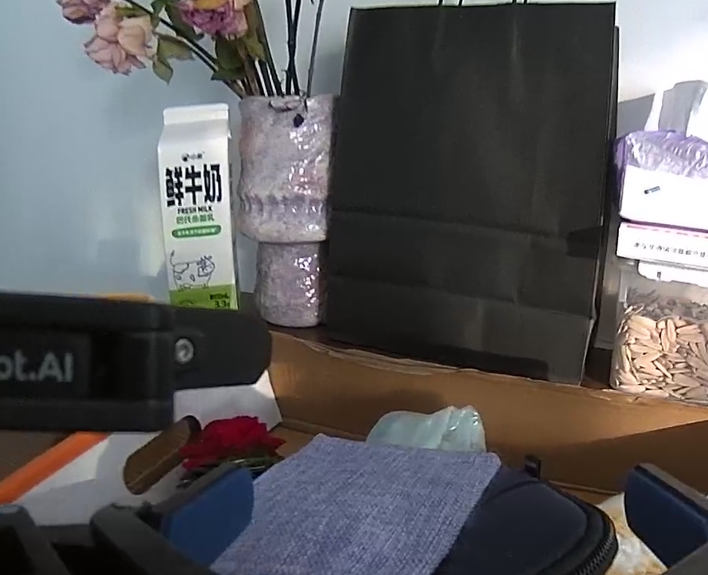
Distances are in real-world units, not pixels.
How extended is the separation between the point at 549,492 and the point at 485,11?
414 mm

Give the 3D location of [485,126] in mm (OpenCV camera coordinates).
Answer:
(109, -140, 468)

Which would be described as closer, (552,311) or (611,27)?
(611,27)

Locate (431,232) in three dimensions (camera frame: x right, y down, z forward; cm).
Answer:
(6.9, -4.9, 51.1)

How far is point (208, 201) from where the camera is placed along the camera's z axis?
56.5 centimetres

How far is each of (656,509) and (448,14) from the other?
472 millimetres

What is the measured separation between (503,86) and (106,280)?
75.0cm

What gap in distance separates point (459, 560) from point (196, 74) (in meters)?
0.732

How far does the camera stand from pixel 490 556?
0.166m

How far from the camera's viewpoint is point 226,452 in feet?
0.959

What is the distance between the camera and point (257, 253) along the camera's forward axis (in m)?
0.625

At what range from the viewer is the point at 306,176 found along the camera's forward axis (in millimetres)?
559

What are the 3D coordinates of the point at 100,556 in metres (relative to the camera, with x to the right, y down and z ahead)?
(-0.042, 0.041, 0.078)

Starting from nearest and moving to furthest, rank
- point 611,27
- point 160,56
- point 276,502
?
point 276,502 < point 611,27 < point 160,56

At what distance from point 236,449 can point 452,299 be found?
27.8cm

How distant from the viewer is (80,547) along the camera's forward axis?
7.8 cm

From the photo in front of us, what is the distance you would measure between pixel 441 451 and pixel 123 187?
0.767 meters

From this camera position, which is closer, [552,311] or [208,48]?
[552,311]

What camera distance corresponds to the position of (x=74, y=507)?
0.241 m

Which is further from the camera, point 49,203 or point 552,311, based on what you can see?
point 49,203

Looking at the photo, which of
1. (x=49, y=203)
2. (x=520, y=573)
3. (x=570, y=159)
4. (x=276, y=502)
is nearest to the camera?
(x=520, y=573)

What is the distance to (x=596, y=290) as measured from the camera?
44.3 cm

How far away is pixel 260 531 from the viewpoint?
0.203 m
